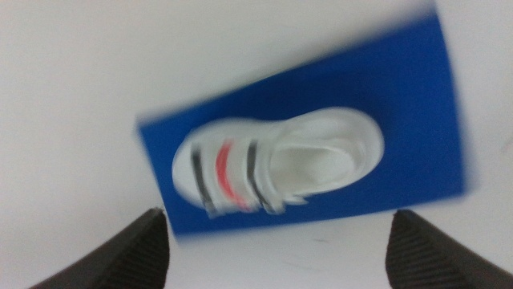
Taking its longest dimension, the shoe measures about 13.5 centimeters.
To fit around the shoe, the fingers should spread 6.1 centimeters.
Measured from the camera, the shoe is 21.1 centimeters away.
